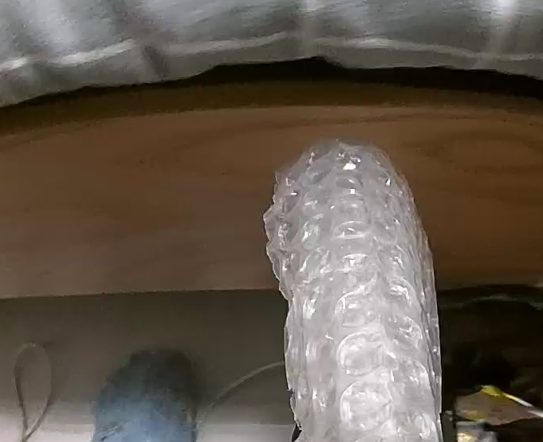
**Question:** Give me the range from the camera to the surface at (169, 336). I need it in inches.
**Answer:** 21.8in

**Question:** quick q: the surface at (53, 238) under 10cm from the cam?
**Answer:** no

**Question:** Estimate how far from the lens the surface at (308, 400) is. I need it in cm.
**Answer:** 9.4cm

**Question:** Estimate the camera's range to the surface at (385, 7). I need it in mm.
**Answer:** 110mm

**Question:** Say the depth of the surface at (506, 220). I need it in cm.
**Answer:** 22.4cm

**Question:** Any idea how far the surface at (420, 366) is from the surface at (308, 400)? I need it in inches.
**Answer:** 1.0in

